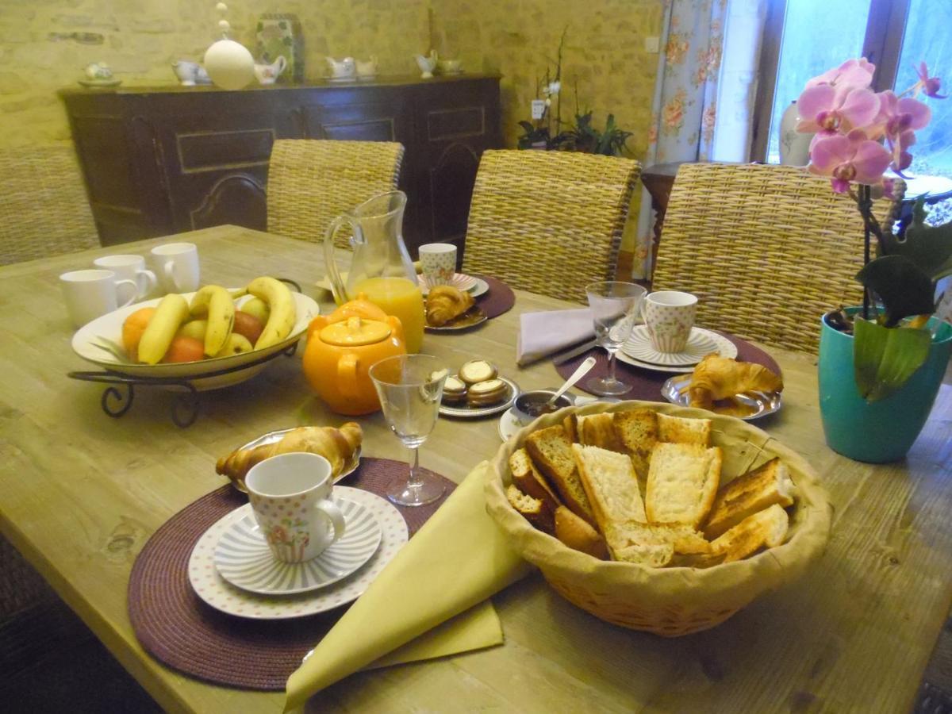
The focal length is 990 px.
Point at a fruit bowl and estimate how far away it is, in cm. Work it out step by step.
Pixel: (194, 372)
Edge pixels: (74, 351), (306, 330)
Size in pixels = √((306 − 74)² + (351 − 330)²) = 233 px
Actual size ≈ 30.2 cm
Distance = focal length × actual size / size in pixels = 990 × 30.2 / 233 = 128.3 cm
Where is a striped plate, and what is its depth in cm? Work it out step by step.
Pixel: (294, 577)
Edge pixels: (216, 567), (378, 543)
Size in pixels = √((378 − 216)² + (567 − 543)²) = 164 px
Actual size ≈ 15.6 cm
Distance = focal length × actual size / size in pixels = 990 × 15.6 / 164 = 94.2 cm
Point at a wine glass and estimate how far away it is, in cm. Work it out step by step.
Pixel: (410, 417)
Edge pixels: (406, 354), (416, 504)
Size in pixels = √((416 − 406)² + (504 − 354)²) = 150 px
Actual size ≈ 16.2 cm
Distance = focal length × actual size / size in pixels = 990 × 16.2 / 150 = 106.9 cm
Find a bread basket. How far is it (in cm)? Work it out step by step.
Pixel: (671, 585)
Edge pixels: (514, 547), (828, 530)
Size in pixels = √((828 − 514)² + (547 − 530)²) = 314 px
Actual size ≈ 25.6 cm
Distance = focal length × actual size / size in pixels = 990 × 25.6 / 314 = 80.7 cm
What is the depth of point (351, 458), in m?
1.105
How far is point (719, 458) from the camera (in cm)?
94.4
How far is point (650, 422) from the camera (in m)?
0.985
